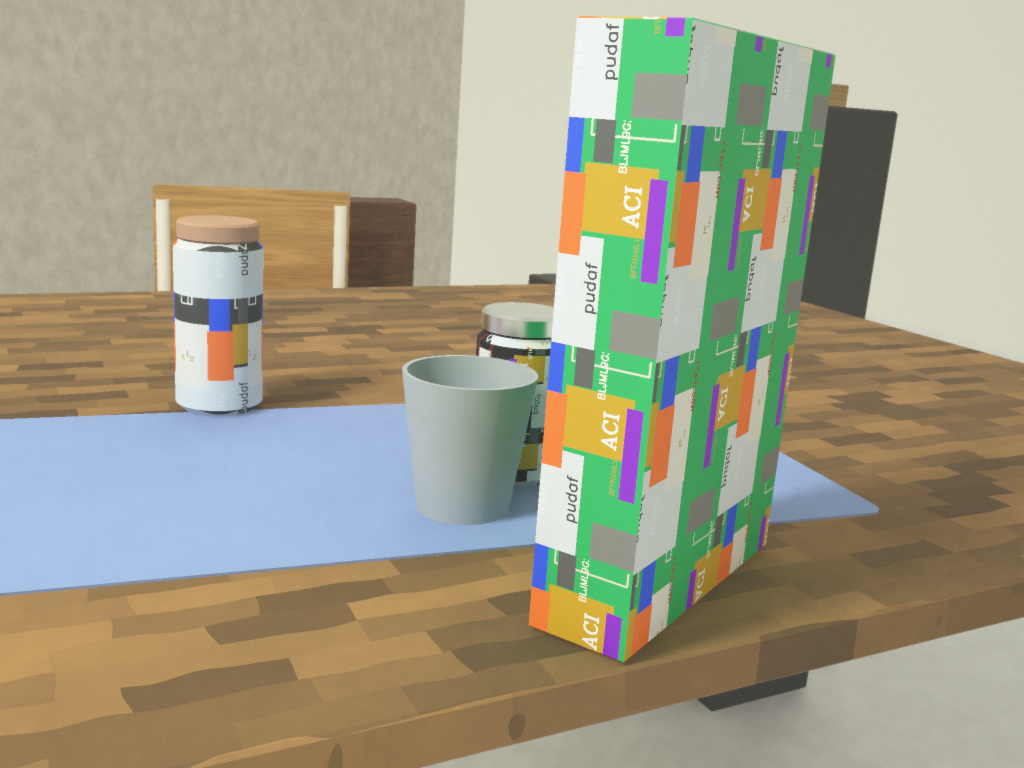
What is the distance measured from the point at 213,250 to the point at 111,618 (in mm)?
350

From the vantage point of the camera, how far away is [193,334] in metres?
0.795

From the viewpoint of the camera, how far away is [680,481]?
504 millimetres

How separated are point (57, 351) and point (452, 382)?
0.494 meters

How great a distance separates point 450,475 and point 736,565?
0.178 meters

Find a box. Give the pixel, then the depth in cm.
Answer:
(671, 317), 45.7 cm

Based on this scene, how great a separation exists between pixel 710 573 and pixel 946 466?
0.353 metres

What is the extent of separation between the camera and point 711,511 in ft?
1.800

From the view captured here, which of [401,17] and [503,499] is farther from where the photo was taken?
[401,17]

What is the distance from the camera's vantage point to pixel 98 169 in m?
3.548

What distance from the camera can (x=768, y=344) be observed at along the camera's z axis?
57.0cm

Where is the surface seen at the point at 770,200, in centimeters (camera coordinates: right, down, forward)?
(13.2, -9.4, 52.8)

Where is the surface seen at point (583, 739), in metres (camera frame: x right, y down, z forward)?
(0.126, 0.624, 1.809)

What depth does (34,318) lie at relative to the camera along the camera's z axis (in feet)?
3.626

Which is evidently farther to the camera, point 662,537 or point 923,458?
point 923,458

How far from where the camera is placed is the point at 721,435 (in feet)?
1.765

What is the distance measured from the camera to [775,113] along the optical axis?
510mm

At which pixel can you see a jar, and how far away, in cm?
(218, 314), 79.0 cm

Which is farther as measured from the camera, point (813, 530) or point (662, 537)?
point (813, 530)
